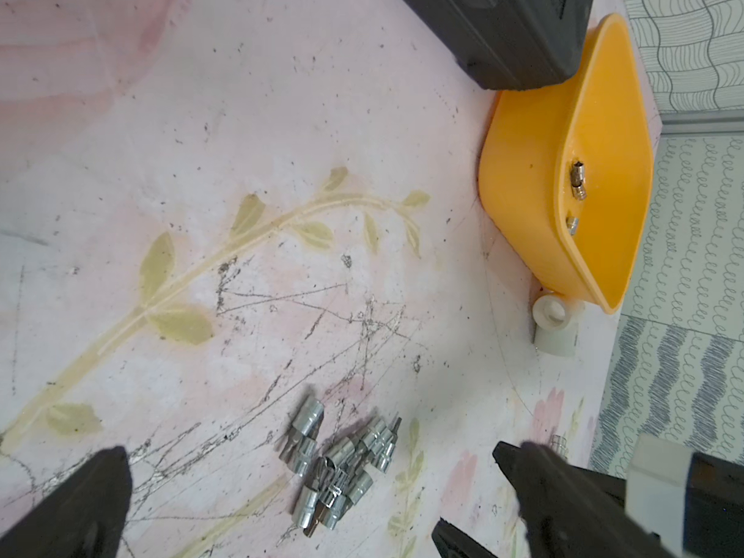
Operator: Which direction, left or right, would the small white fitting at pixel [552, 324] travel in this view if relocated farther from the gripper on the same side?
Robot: right
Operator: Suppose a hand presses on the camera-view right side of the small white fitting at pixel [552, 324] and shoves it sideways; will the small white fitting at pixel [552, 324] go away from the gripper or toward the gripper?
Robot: toward the gripper
